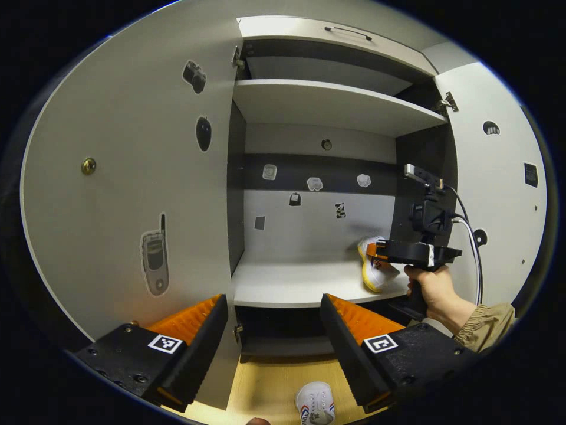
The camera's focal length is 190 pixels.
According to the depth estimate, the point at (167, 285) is 104 millimetres from the camera.
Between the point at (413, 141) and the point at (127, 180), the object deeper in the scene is the point at (413, 141).
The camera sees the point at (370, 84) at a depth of 401 millimetres.
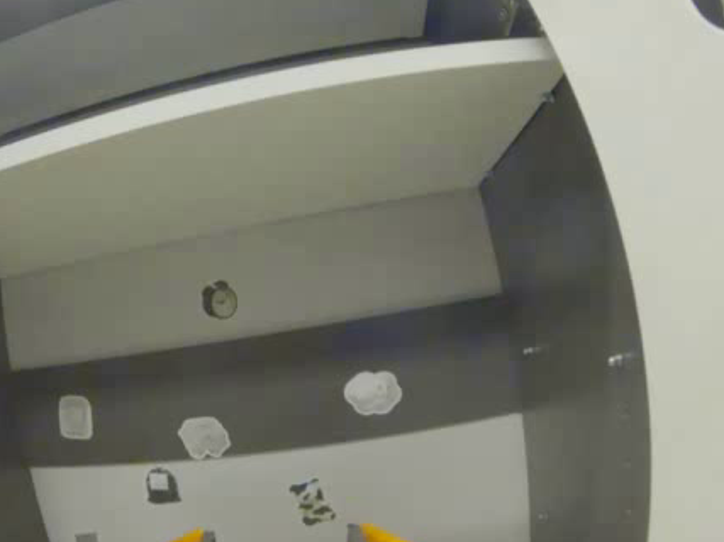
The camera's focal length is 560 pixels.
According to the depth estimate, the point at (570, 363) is 340 millimetres from the camera.
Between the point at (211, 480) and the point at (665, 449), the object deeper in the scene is the point at (211, 480).
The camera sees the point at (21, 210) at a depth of 312 millimetres.
